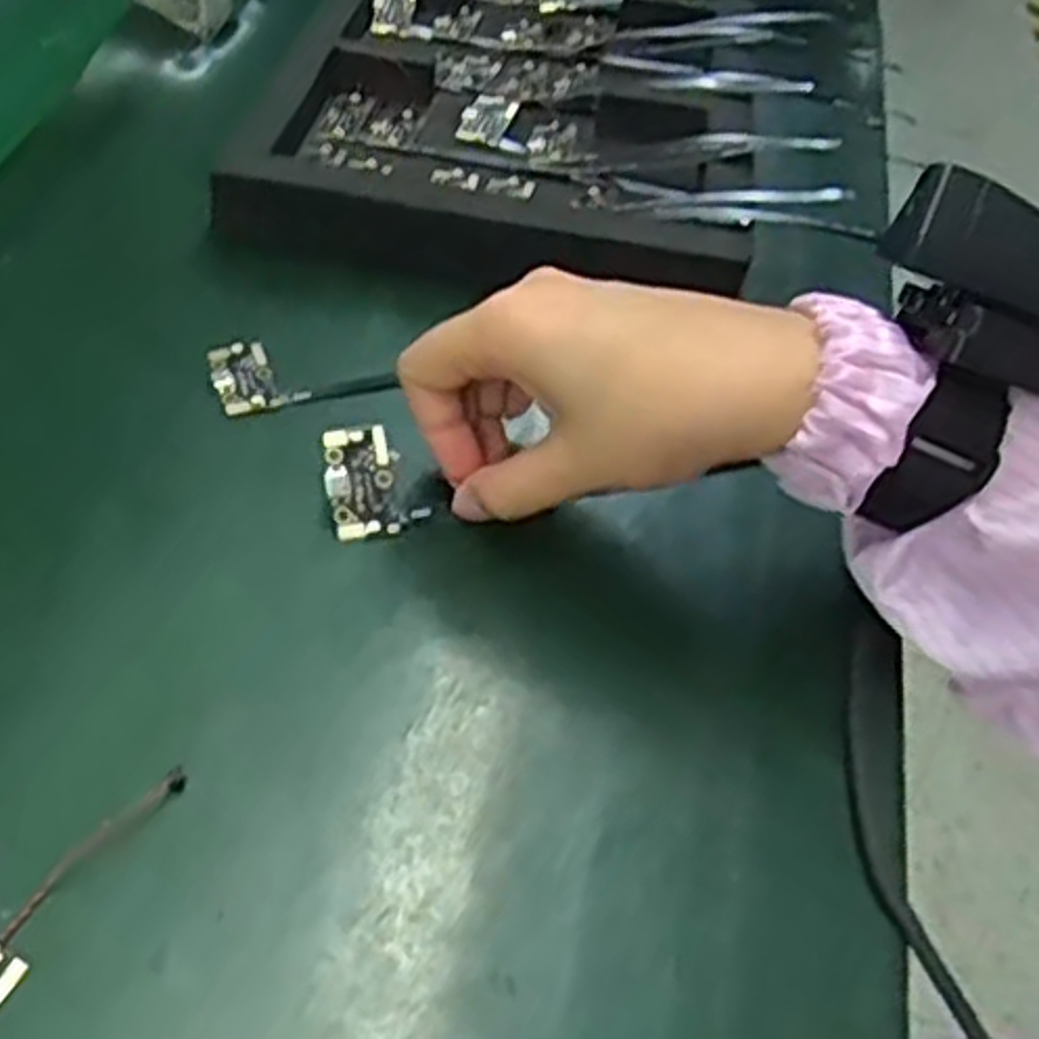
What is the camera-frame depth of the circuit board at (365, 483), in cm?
39.0
